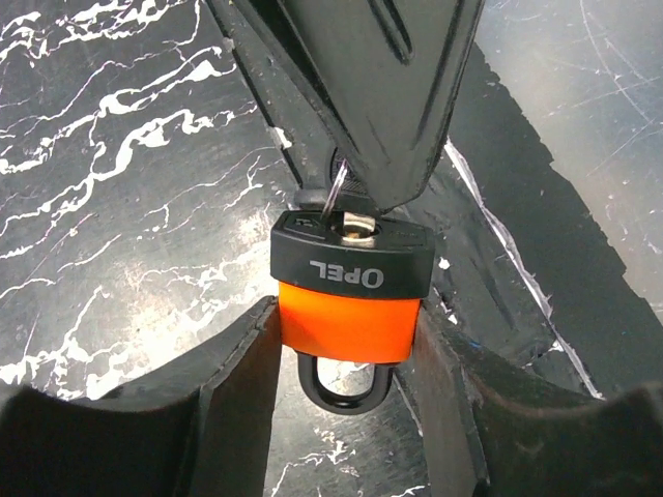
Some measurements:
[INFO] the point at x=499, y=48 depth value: 12 inches
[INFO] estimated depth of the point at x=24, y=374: 13 inches
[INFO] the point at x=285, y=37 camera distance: 3 inches
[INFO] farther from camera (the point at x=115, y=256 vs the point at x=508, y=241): The point at x=115, y=256
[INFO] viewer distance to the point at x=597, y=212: 11 inches
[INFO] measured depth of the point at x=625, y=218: 10 inches
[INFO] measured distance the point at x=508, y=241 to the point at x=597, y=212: 2 inches
